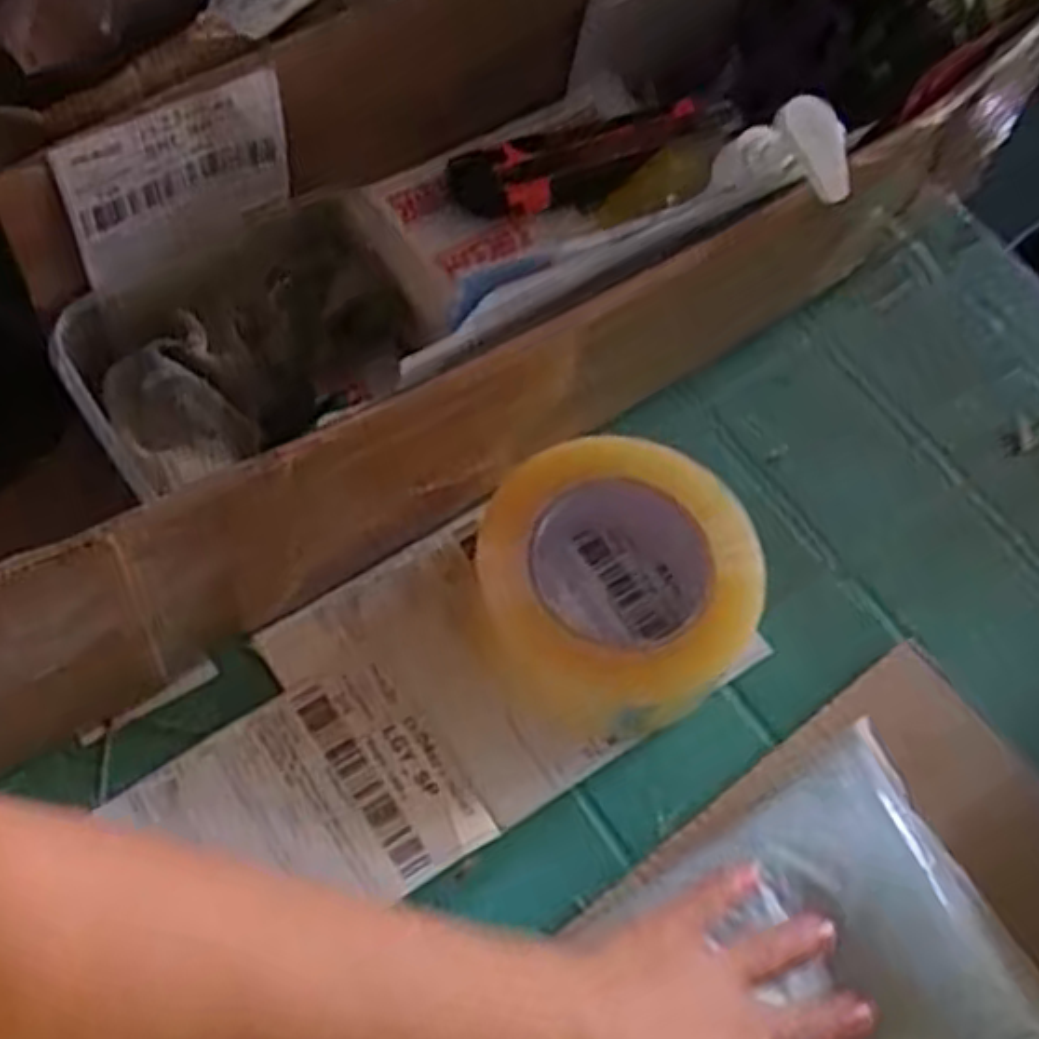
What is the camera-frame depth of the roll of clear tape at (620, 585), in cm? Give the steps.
Opposite edges: (620, 435), (620, 736)
True size parallel to the image plane ≈ 13.6 cm
Size in the image = 736 - 435 = 301 px
Focal length ≈ 1190 px
Depth = focal length × true size / size in the image = 1190 × 13.6 / 301 = 53.8 cm
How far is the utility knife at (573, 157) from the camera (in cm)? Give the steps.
Opposite edges: (448, 196), (735, 128)
True size parallel to the image plane ≈ 15.1 cm
Size in the image = √((735 - 448)² + (196 - 128)²) = 295 px
Depth = focal length × true size / size in the image = 1190 × 15.1 / 295 = 60.9 cm
